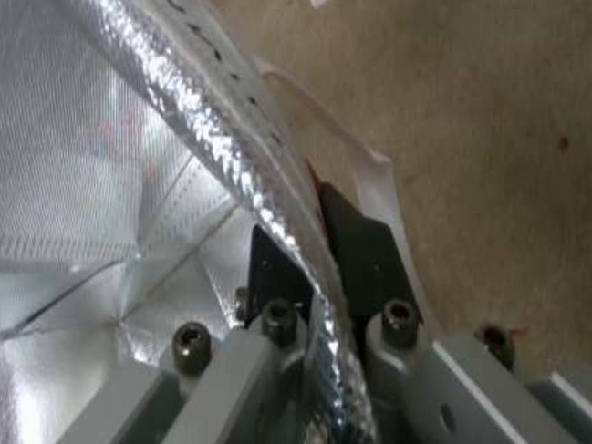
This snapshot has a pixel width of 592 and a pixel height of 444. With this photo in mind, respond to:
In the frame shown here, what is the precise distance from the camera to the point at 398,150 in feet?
2.403

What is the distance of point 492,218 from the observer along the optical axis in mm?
648

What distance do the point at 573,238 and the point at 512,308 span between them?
4.40 inches

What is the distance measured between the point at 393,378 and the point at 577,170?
0.666 m

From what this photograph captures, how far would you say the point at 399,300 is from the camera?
99 millimetres

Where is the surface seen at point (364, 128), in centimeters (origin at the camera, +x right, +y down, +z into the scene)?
(11.7, -12.4, 77.4)

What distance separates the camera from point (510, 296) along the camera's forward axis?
0.596 meters

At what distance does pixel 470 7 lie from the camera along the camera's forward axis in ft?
2.674

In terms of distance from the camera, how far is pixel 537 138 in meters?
0.675

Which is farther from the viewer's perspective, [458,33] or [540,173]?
[458,33]

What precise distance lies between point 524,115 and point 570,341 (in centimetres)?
27.4

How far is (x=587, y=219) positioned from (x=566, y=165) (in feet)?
0.226

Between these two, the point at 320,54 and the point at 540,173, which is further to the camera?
the point at 320,54

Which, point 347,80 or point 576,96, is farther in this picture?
point 347,80

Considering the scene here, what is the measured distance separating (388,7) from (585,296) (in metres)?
0.535

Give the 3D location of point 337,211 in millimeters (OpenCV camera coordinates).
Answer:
(11, -2, 124)

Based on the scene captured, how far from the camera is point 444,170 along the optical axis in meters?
0.702

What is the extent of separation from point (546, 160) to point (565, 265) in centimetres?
12.9

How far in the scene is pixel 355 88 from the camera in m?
0.831

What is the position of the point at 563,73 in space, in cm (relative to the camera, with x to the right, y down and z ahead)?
(41.9, -17.6, 70.2)

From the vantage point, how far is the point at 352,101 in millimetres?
820
